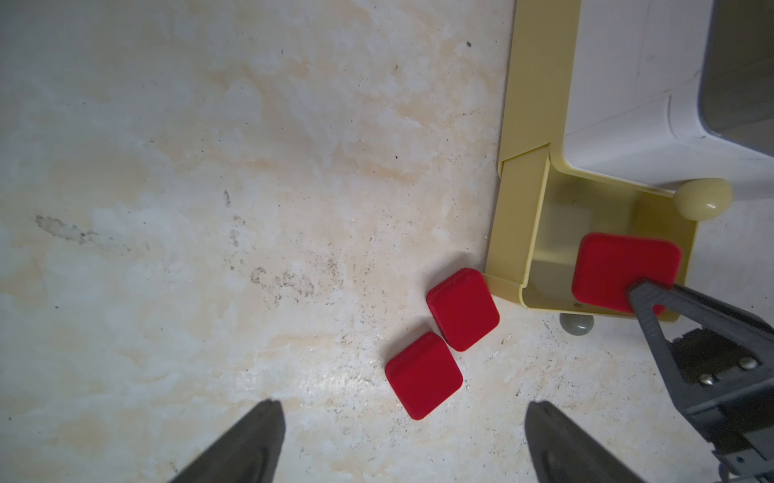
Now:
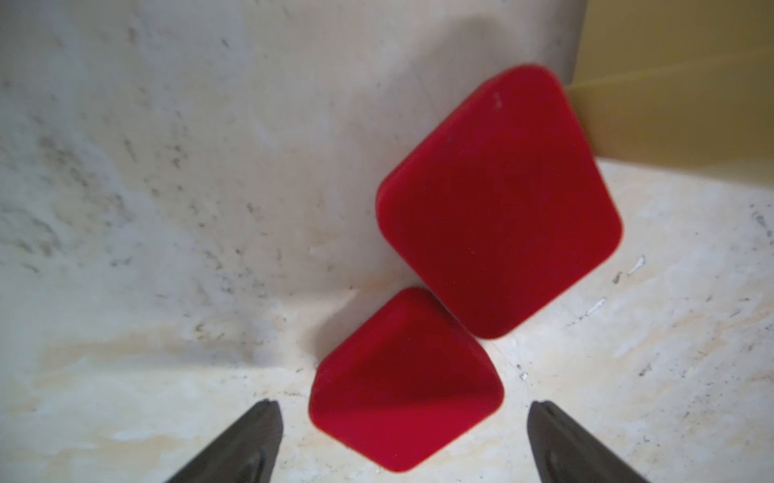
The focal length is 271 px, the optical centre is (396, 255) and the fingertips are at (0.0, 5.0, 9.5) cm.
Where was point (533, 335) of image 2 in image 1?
[471, 364]
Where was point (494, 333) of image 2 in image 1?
[462, 349]
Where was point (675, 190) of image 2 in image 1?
[517, 310]
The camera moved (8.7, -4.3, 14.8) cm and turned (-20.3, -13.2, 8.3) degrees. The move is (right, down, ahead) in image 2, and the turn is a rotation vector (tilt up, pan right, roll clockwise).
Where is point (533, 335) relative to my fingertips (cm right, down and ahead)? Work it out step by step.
Match in image 1: (471, 364)
Lens distortion: small, but non-square pixels can throw off triangulation
Depth by eye ≈ 11.8 cm
Right of the camera ≈ 6.0 cm
Down from the camera ≈ 3.2 cm
From the fingertips = (right, down, depth) − fingertips = (6.0, 3.2, 11.8) − (0.0, 5.0, 9.5) = (6.0, -1.8, 2.3) cm
Between the fingers? no
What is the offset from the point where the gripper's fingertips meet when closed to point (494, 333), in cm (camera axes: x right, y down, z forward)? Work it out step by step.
Match in image 1: (462, 349)
Lens distortion: small, but non-square pixels can throw off triangulation
Depth by eye ≈ 8.7 cm
Right of the camera ≈ 3.2 cm
Down from the camera ≈ 2.3 cm
From the fingertips = (right, down, depth) − fingertips = (3.2, 2.3, 8.7) − (0.0, 5.0, 9.5) = (3.2, -2.7, -0.8) cm
Between the fingers? no
